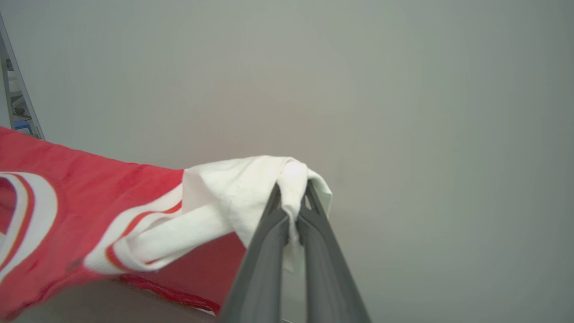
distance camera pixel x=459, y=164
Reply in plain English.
Relative to the camera, pixel x=459, y=164 sits at a depth of 28.5 centimetres.
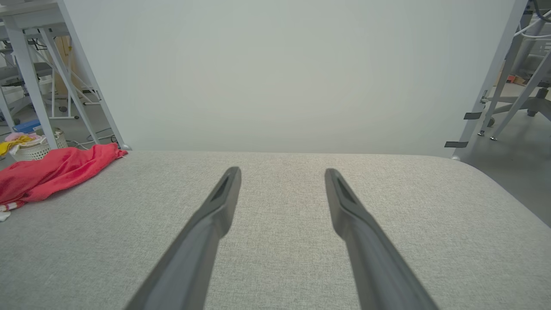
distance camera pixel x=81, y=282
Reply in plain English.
Relative to the camera, pixel x=81, y=282 sits at a depth of 23.2 centimetres.
